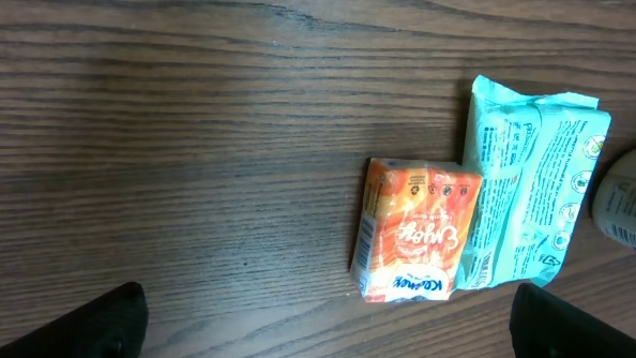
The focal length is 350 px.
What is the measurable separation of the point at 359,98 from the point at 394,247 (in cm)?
7.6

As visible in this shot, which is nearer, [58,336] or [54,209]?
[58,336]

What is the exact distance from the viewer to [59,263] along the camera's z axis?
6.49 inches

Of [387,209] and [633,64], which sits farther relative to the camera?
[633,64]

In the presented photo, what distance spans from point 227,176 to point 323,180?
0.158 feet

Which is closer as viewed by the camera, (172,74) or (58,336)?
(58,336)

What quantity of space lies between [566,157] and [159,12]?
20.5cm

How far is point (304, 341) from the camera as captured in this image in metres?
0.21

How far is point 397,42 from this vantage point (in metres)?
0.17

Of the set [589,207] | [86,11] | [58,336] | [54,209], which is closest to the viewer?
[58,336]

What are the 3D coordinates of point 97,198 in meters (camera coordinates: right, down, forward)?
(-0.100, 0.009, 0.159)

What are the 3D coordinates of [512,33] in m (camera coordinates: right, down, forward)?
(0.100, -0.075, 0.175)

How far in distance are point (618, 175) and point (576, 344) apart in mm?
206

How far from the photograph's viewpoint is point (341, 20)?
156 mm

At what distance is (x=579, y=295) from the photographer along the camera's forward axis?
25.8 centimetres

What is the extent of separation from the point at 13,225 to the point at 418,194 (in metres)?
0.18

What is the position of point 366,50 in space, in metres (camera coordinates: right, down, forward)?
(0.023, -0.060, 0.163)

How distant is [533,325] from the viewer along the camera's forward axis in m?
0.08

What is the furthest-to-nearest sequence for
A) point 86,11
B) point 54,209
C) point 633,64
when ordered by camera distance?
point 633,64 → point 54,209 → point 86,11

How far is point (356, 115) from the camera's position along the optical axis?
17.2 centimetres

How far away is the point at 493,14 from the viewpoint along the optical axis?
6.69 inches

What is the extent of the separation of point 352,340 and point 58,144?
192 millimetres

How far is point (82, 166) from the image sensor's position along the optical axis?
0.15 m
